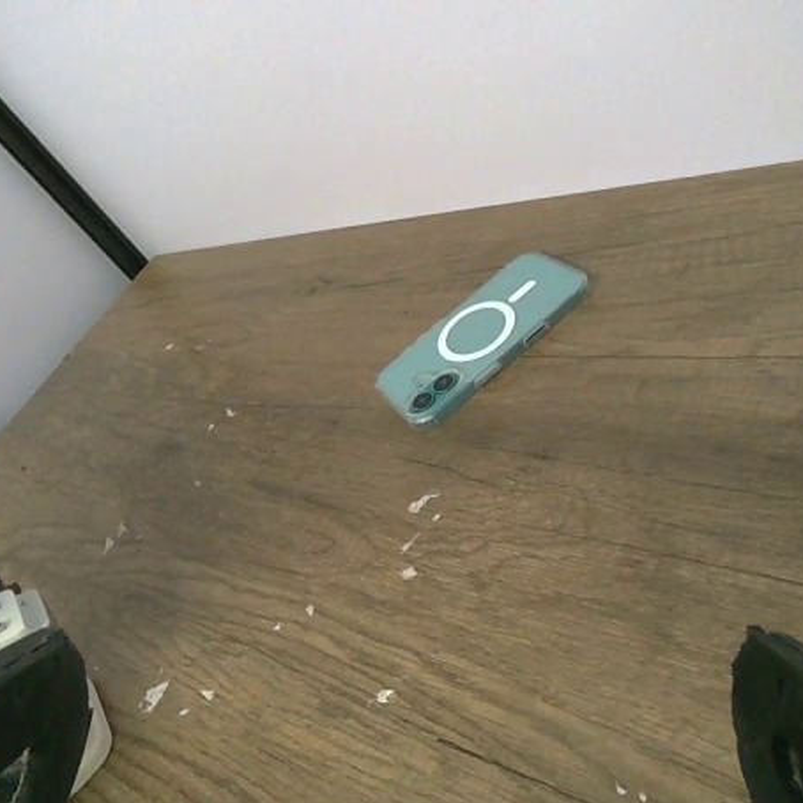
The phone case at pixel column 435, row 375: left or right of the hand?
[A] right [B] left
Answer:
[A] right
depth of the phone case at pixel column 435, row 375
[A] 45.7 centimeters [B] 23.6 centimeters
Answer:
[A] 45.7 centimeters
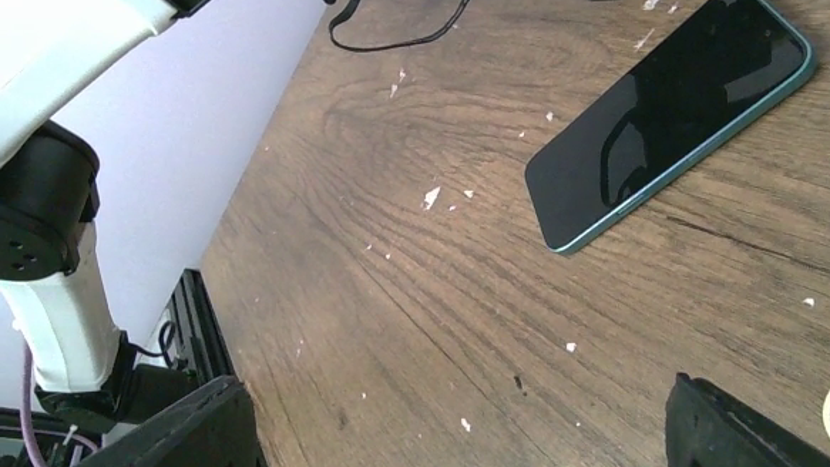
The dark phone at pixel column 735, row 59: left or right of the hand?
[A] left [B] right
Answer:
[B] right
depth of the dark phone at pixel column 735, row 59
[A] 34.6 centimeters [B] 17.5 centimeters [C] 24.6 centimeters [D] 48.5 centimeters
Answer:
[C] 24.6 centimeters
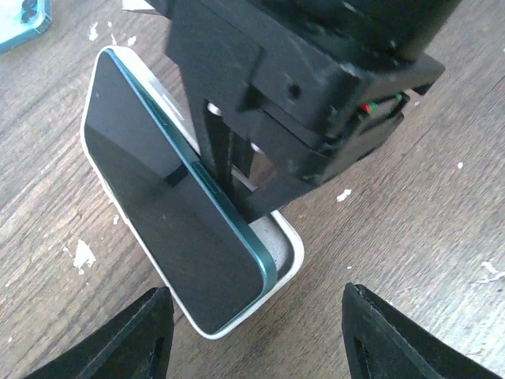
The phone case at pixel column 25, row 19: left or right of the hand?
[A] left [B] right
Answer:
[A] left
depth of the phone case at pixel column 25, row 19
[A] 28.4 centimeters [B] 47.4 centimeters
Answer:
[A] 28.4 centimeters
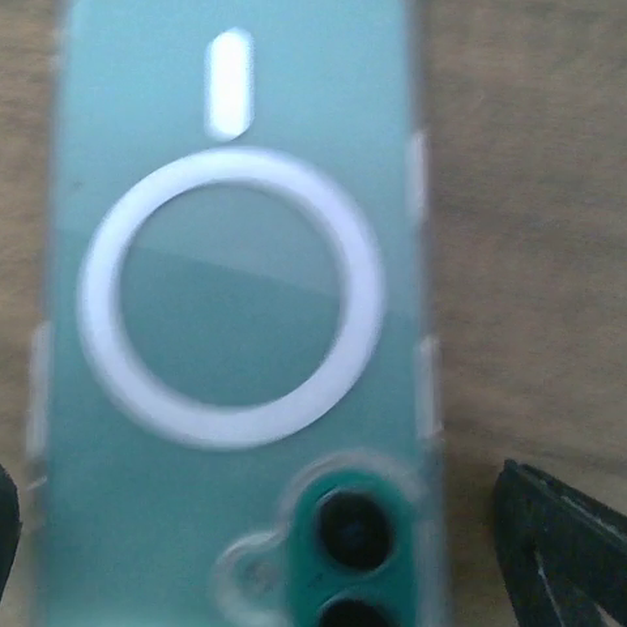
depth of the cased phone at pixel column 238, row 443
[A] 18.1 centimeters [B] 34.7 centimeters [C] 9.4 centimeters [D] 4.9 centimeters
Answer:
[C] 9.4 centimeters
